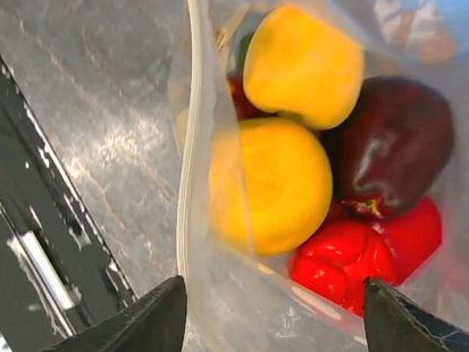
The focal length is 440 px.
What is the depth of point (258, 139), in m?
0.23
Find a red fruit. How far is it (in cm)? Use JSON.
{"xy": [411, 236], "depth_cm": 27.6}
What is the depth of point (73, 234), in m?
0.36
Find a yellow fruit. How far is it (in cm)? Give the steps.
Pixel: (303, 67)
Edges: (249, 47), (359, 87)
Size in the image = √((359 − 249)² + (87 − 47)²) = 117 px
True size ≈ 5.9 cm
Depth = focal length × true size / size in the image = 440 × 5.9 / 117 = 22.2 cm
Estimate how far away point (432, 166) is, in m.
0.24
